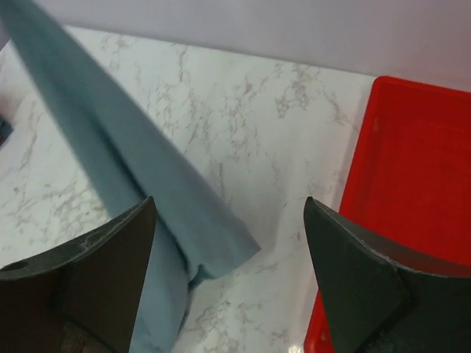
Distance from the fingertips to the red plastic tray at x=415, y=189: 44.9 cm.
